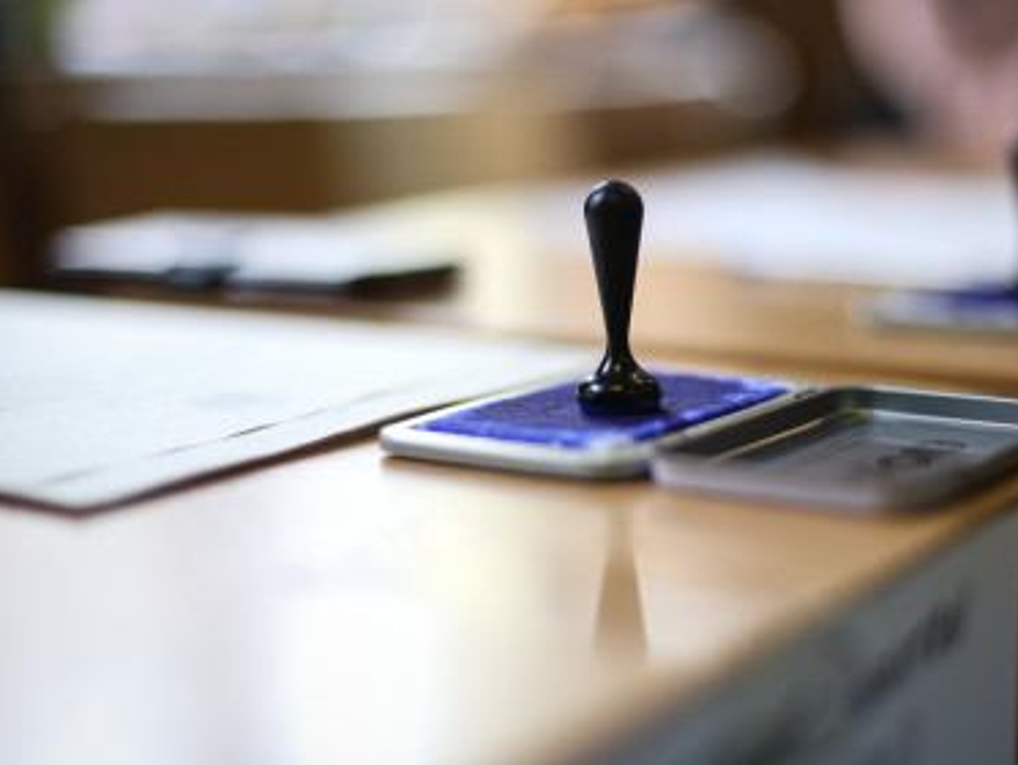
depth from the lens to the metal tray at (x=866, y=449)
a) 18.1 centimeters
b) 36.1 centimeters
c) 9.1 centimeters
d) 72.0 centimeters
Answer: d
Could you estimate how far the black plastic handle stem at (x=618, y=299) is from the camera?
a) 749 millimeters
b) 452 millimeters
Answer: a
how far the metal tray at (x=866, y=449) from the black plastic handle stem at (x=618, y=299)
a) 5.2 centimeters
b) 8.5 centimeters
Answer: b
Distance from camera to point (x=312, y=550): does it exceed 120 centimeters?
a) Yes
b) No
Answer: b
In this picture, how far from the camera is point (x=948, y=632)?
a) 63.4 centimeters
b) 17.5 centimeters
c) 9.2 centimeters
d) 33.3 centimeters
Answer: a
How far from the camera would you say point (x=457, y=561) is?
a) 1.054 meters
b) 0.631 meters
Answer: b
